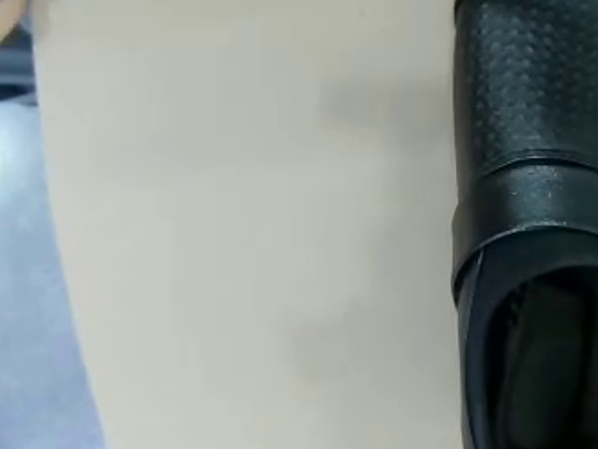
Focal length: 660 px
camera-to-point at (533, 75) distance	20.1 centimetres
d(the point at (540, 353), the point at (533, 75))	9.2 centimetres
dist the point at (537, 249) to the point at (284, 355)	16.4 centimetres
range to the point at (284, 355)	31.4 centimetres
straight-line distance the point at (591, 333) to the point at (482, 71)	9.5 centimetres
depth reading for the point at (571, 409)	20.9 centimetres
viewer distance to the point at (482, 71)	21.2 centimetres
